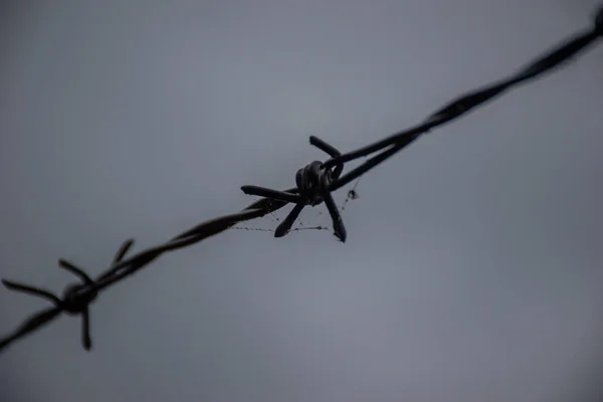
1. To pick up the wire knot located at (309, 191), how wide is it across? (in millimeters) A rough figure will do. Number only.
26
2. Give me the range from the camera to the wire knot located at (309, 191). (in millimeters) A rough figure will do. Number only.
171
